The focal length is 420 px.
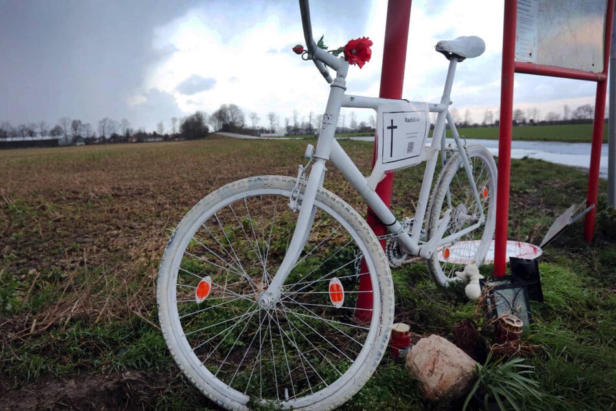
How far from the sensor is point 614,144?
13.1ft

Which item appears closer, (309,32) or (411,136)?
(309,32)

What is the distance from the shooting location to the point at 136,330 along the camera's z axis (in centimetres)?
225

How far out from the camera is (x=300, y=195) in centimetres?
163

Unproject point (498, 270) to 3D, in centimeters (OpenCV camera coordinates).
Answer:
(120, 41, 266)

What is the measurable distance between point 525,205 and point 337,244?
10.6ft

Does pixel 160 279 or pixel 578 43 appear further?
pixel 578 43

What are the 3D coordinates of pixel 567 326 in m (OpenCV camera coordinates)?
(1.40, 0.65, 2.27)

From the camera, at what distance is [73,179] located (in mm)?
5117

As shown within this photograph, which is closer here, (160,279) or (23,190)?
(160,279)

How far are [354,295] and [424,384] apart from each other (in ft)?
2.75

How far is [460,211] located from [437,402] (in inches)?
56.8

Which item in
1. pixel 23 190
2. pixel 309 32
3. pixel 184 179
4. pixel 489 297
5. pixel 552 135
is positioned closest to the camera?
pixel 309 32

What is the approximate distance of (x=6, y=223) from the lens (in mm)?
3924

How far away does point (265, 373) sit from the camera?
188 cm

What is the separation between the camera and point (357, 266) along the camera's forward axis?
216cm

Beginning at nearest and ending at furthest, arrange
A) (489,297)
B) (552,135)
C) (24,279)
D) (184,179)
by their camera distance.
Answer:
(489,297) < (24,279) < (184,179) < (552,135)

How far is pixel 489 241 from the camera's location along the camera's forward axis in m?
3.13

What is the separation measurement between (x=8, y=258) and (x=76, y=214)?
1061mm

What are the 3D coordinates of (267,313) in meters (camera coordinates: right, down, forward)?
(-0.16, 0.43, 1.68)

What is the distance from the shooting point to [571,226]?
384 centimetres

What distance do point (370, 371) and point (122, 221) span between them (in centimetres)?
331

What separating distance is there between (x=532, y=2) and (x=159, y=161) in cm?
519
